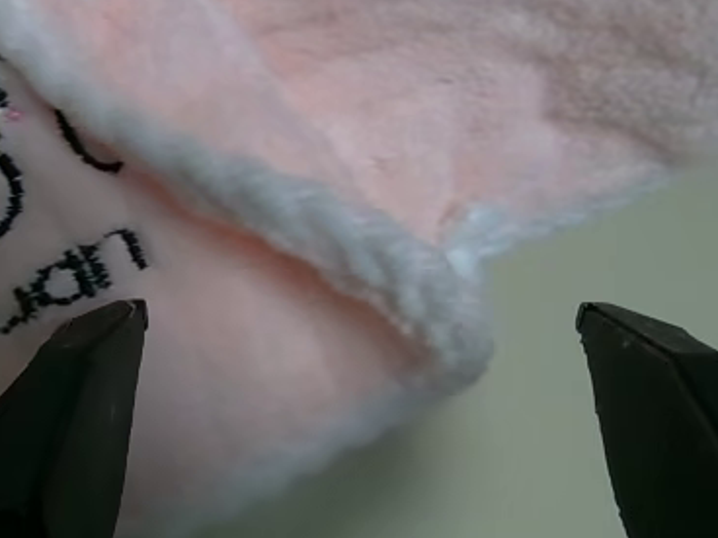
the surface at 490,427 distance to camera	15.3 cm
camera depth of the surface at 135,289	11.4 cm
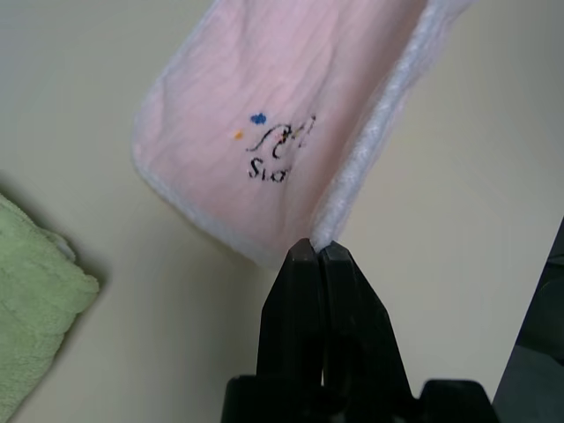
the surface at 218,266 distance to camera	22.0 cm
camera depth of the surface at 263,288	21.8 cm
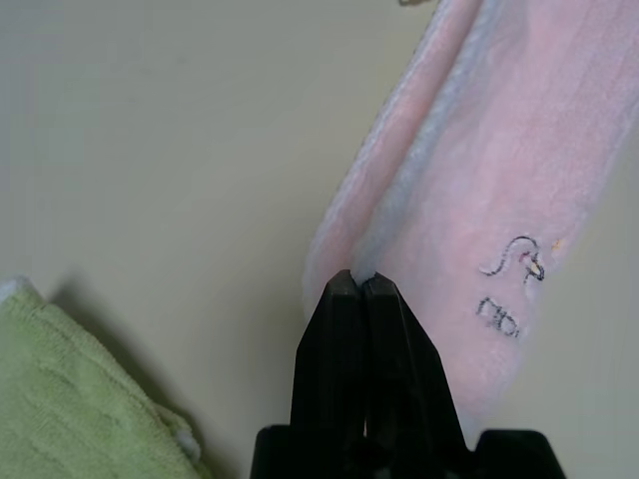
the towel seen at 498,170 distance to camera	17.3 cm
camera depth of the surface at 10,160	27.4 cm
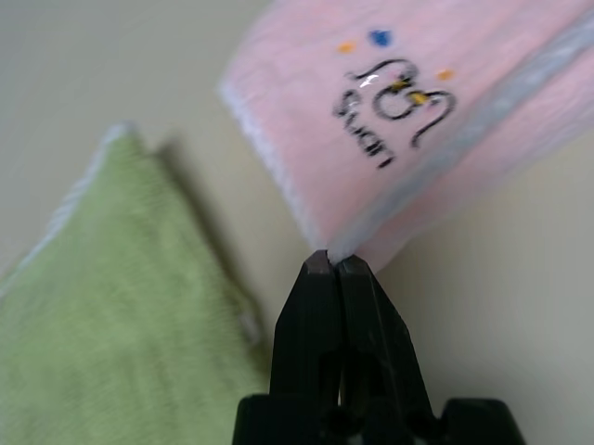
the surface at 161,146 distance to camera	23.0 cm
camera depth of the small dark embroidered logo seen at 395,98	15.2 cm
